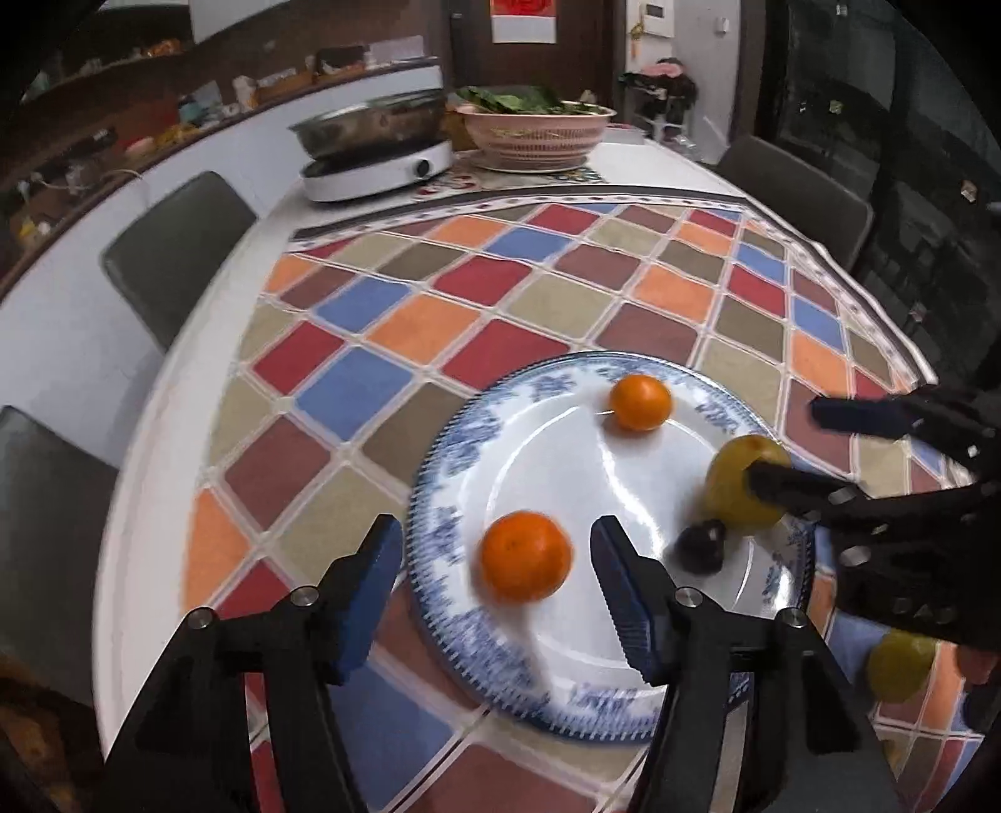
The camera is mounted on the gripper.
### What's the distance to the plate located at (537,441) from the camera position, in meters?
0.21 m

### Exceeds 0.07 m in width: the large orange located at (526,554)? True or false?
false

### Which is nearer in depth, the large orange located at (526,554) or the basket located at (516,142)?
the large orange

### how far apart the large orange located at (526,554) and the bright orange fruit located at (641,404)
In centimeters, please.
10 cm

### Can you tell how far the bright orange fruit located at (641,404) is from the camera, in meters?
0.20 m

